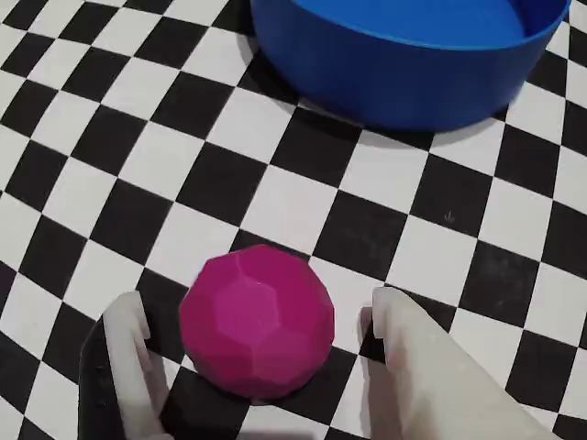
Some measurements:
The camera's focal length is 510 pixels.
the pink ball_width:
3.1 cm
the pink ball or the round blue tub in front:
the pink ball
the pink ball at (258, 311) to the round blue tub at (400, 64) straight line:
6.5 cm
